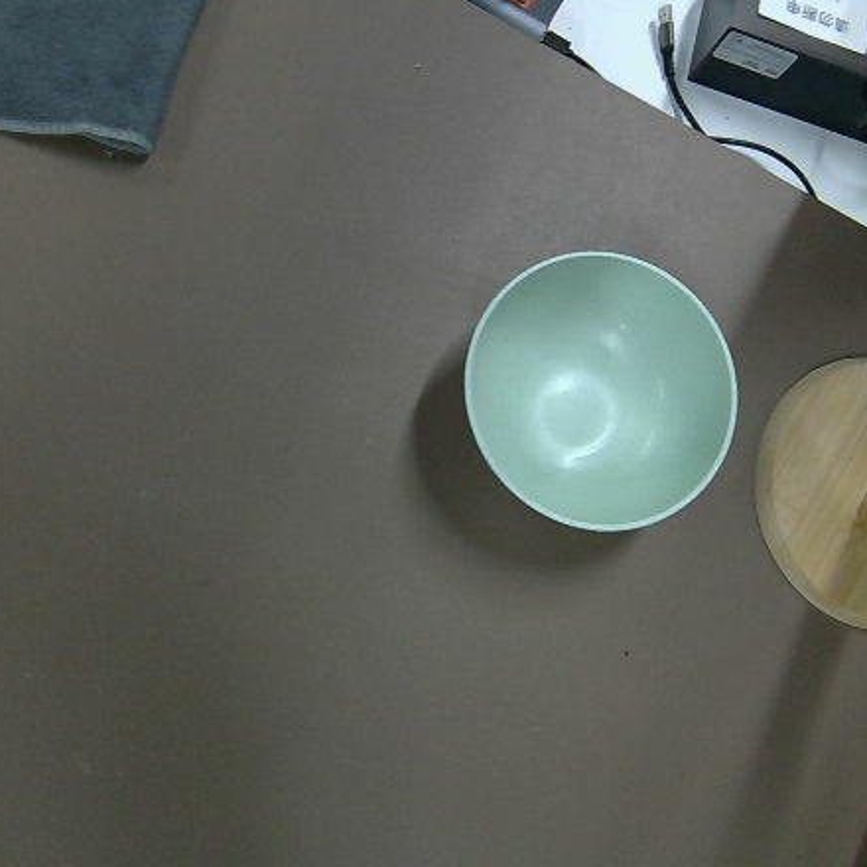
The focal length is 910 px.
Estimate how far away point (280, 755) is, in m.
0.421
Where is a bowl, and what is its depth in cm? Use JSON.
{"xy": [601, 391], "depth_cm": 47.3}
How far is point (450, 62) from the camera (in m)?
0.505
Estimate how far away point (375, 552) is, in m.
0.447
